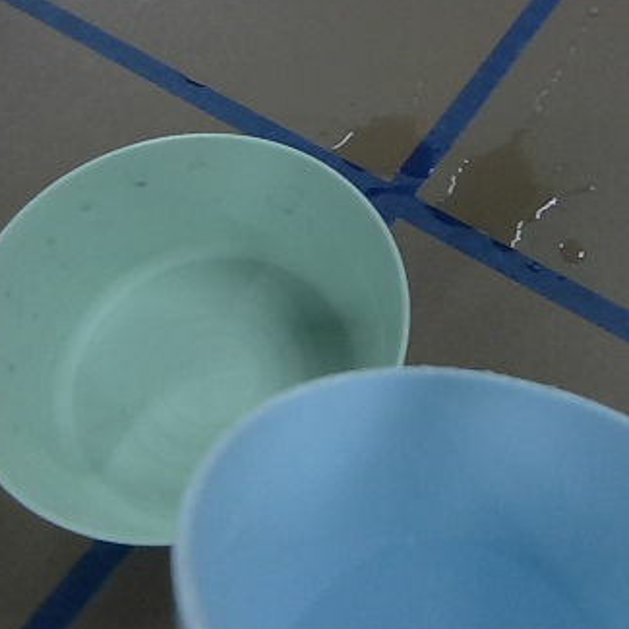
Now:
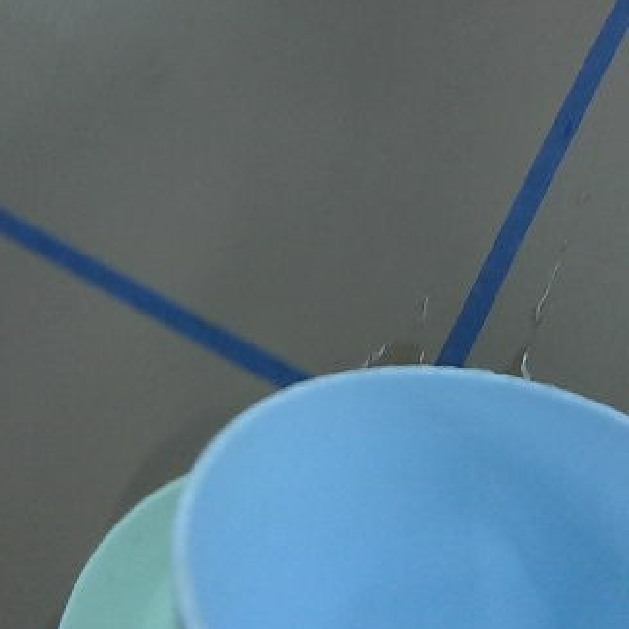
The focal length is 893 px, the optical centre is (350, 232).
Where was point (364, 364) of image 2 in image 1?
[353, 131]
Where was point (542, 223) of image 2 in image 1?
[550, 29]
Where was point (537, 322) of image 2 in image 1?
[536, 109]
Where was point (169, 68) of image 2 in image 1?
out of view
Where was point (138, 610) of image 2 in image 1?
[76, 308]
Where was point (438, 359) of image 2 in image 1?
[430, 132]
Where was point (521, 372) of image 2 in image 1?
[516, 149]
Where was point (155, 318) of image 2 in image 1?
[141, 77]
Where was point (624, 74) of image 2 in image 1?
out of view
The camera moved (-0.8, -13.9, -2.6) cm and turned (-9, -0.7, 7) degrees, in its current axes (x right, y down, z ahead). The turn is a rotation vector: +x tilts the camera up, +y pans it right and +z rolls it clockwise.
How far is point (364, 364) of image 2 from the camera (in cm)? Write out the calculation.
Same point in image 1: (353, 131)
Lens distortion: small
Corrected for the turn = (353, 131) rotated by (9, 0.7, -7) degrees = (343, -15)
Disparity in y = -15 − 364 = -379 px
Pixels from centre = -15 − 232 = -247 px
Depth = (focal length × move down − pixels from centre × move ahead) ÷ disparity = (893 × (-13.9) − (-247) × (-2.6)) ÷ (-379) = (-12412.7 − 642.2) ÷ (-379) = -13054.9 ÷ (-379) = 34.4 cm
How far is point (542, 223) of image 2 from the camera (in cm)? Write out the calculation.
Same point in image 1: (550, 29)
Lens distortion: small
Corrected for the turn = (550, 29) rotated by (9, 0.7, -7) degrees = (536, -151)
Disparity in y = -151 − 223 = -374 px
Pixels from centre = -151 − 232 = -383 px
Depth = (focal length × move down − pixels from centre × move ahead) ÷ disparity = (893 × (-13.9) − (-383) × (-2.6)) ÷ (-374) = (-12412.7 − 995.8) ÷ (-374) = -13408.5 ÷ (-374) = 35.9 cm
